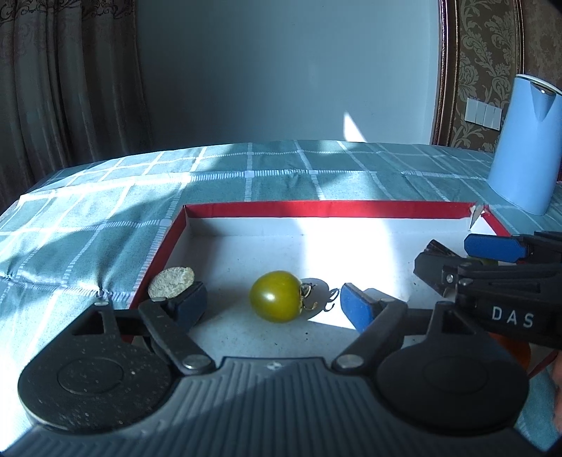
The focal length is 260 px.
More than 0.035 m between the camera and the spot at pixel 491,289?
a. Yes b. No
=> a
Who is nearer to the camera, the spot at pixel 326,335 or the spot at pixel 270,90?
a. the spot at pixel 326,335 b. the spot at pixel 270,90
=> a
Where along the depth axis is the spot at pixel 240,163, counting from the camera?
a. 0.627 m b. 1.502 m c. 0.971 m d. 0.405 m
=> d
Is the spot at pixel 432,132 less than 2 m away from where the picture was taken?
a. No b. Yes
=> b
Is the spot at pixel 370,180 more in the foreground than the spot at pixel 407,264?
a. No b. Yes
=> a
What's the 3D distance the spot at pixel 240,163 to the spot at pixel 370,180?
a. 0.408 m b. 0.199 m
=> b
